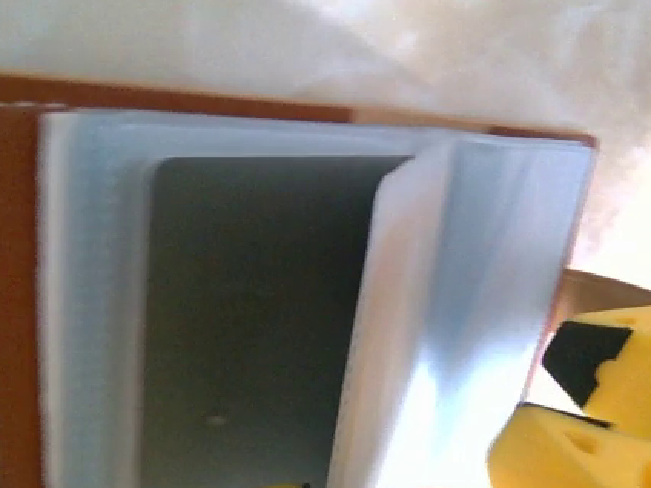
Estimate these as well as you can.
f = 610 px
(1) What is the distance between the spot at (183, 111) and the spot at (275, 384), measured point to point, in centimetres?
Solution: Somewhere around 4.3 cm.
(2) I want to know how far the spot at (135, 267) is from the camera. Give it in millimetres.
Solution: Approximately 72 mm.
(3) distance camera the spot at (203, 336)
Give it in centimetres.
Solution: The camera is 8.2 cm from the spot at (203, 336).
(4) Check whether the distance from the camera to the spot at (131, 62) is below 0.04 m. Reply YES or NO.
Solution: NO
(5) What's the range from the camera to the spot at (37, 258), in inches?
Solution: Around 2.7 in.
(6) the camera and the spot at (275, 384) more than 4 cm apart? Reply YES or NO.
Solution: YES
